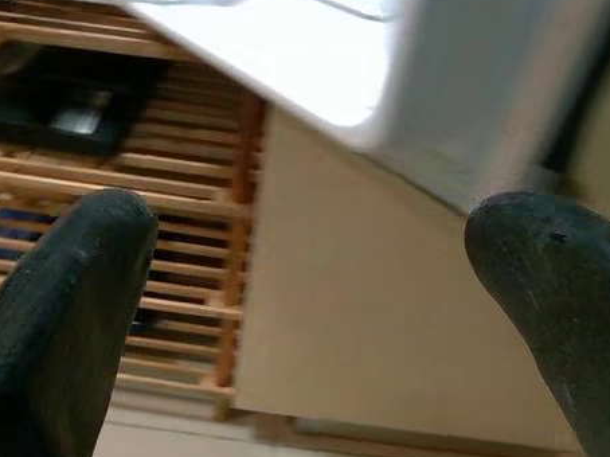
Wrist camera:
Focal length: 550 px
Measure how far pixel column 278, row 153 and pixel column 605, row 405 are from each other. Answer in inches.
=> 18.3
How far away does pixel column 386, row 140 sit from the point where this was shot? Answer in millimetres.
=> 235
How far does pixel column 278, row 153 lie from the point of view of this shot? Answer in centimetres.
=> 52.5
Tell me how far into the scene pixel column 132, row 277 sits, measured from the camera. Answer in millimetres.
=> 87
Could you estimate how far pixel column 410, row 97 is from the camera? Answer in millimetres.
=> 225
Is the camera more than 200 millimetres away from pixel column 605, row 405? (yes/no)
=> No
